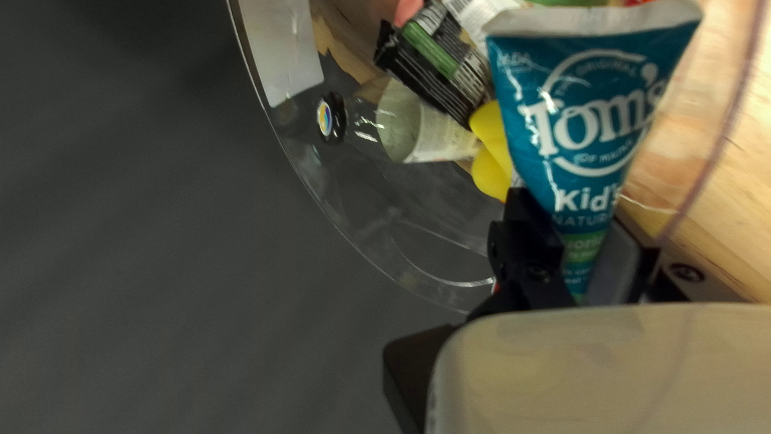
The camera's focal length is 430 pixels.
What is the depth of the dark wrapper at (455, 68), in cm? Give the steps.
Physical span ≈ 8.9 cm
Endpoints: (400, 28), (488, 93)
Apparent span = sqrt((488 - 400)^2 + (93 - 28)^2) = 109 px
Depth = focal length * physical span / apparent span = 430 * 8.9 / 109 = 35.1 cm
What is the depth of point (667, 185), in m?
0.426
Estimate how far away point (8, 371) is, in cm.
35.7
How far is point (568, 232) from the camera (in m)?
0.132
